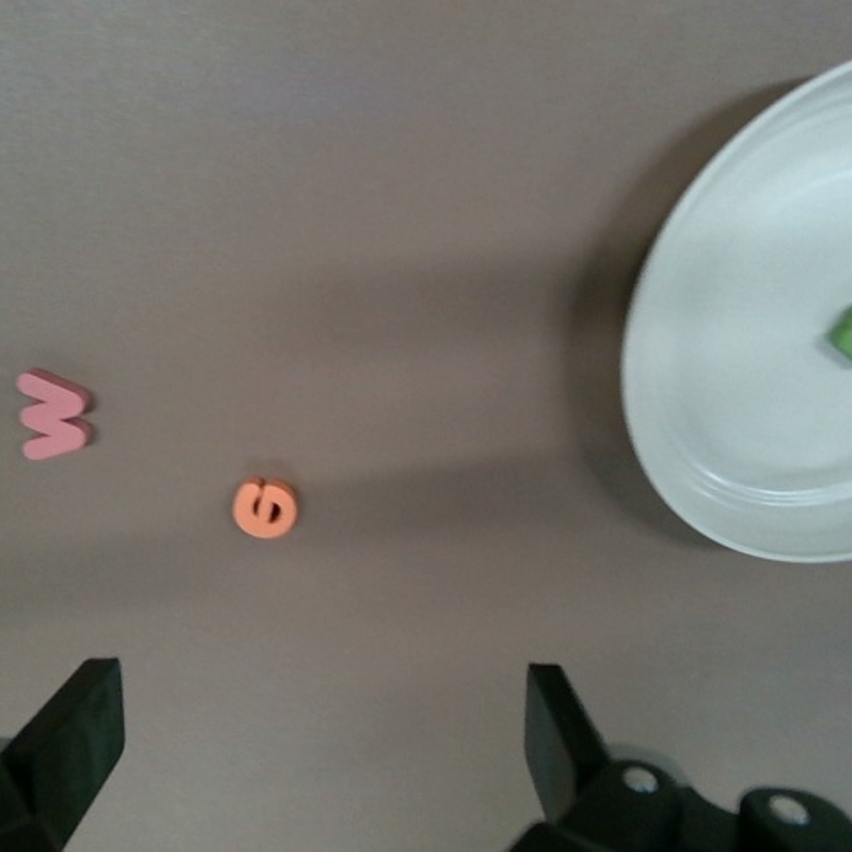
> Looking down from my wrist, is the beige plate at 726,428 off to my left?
No
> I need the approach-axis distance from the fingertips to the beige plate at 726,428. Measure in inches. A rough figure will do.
5 inches
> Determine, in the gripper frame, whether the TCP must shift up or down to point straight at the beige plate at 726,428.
Up
